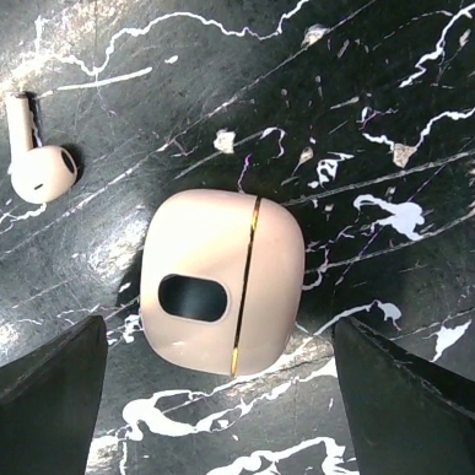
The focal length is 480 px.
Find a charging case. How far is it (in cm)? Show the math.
Position in the image: (221, 278)
Endpoints: (205, 372), (234, 192)
Apparent span = sqrt((234 - 205)^2 + (372 - 192)^2) = 182 px
True span ≈ 5.2 cm
Depth = focal length * true span / apparent span = 480 * 5.2 / 182 = 13.7 cm
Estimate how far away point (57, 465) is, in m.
0.104
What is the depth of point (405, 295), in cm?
14.6
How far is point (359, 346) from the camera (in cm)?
11.9
